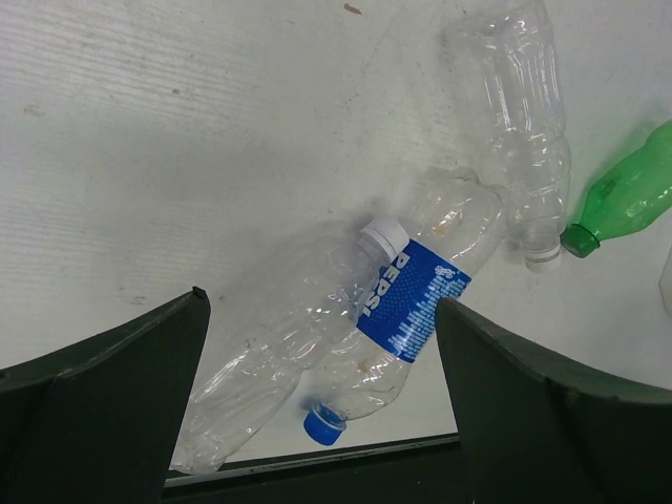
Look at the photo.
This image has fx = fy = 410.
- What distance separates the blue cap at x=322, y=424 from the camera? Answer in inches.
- 12.4 inches
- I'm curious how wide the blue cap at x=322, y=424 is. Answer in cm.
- 2.9 centimetres
